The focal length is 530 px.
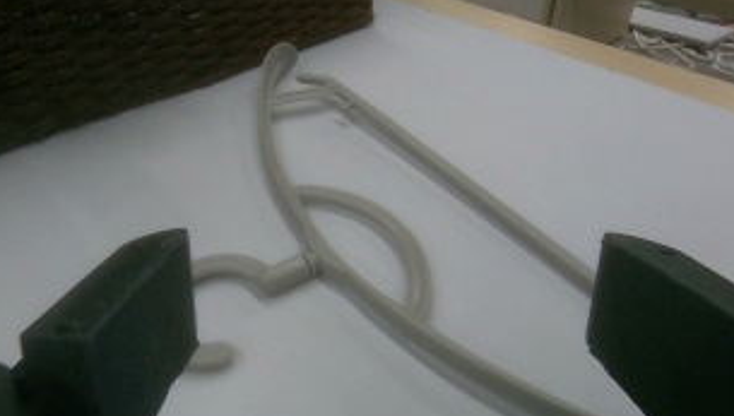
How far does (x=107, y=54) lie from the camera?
0.360 metres

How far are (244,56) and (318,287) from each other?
25.5 cm

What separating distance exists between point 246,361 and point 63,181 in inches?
7.49

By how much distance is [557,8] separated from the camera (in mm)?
1759

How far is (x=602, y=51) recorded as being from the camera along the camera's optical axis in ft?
1.655

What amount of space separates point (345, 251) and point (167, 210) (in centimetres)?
10.9

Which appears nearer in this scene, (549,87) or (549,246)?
(549,246)

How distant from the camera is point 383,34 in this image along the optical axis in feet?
1.623

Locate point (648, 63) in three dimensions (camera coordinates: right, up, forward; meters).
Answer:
(0.253, 0.130, 0.484)

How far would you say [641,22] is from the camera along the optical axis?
7.187 feet

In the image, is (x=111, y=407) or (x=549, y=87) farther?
(x=549, y=87)

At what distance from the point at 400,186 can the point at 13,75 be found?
26.0 centimetres

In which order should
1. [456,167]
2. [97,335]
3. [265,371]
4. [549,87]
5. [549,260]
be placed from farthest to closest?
[549,87]
[456,167]
[549,260]
[265,371]
[97,335]

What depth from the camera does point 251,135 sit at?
14.21 inches

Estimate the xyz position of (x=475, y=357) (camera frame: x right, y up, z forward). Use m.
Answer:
(0.045, -0.062, 0.219)

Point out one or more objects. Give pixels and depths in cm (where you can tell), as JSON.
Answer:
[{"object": "hanger", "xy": [364, 248]}, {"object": "woven wall", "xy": [109, 32], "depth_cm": 35.6}]

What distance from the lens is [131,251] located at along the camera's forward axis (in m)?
0.085

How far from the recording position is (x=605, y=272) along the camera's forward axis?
96mm
